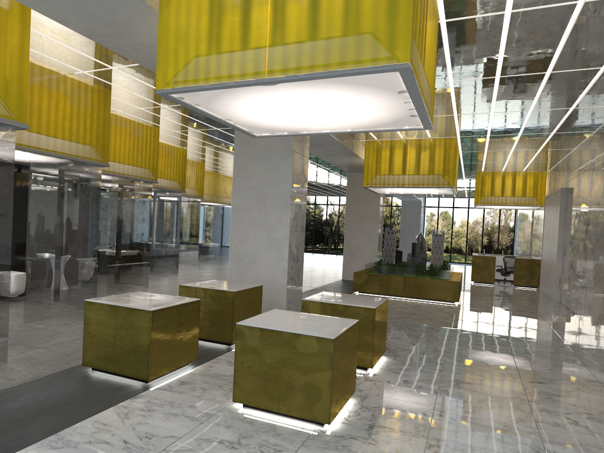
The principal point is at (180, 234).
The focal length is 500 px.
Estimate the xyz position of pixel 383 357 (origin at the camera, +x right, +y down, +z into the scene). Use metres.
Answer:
(3.98, 2.42, 9.85)

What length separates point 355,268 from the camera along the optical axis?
24977 mm

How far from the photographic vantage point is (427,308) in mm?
16659

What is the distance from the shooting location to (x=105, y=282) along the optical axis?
19.4m

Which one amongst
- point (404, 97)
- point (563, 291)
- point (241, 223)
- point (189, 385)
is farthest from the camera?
point (563, 291)

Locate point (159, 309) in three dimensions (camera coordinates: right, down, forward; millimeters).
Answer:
(-306, 1126, 7535)

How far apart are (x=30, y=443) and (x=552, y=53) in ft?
35.8

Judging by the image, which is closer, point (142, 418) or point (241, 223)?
point (142, 418)

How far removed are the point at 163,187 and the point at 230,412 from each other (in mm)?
15926

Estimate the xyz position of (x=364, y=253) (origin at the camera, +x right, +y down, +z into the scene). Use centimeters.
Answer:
(911, 94, 2477)

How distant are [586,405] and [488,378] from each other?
4.63 ft

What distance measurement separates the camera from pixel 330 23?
548 centimetres

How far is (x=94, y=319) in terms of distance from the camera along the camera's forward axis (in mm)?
7894

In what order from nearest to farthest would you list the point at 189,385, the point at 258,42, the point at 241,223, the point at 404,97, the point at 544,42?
the point at 258,42 → the point at 404,97 → the point at 189,385 → the point at 544,42 → the point at 241,223

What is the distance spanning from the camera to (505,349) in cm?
1109

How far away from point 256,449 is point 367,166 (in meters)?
15.8

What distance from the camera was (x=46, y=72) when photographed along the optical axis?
11.5 m

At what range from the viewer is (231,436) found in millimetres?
5820

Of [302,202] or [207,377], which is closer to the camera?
[207,377]

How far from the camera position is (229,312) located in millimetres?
9988

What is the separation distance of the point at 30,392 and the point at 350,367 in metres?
4.45

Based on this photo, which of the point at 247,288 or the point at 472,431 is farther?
the point at 247,288

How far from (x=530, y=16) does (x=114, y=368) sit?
844 centimetres
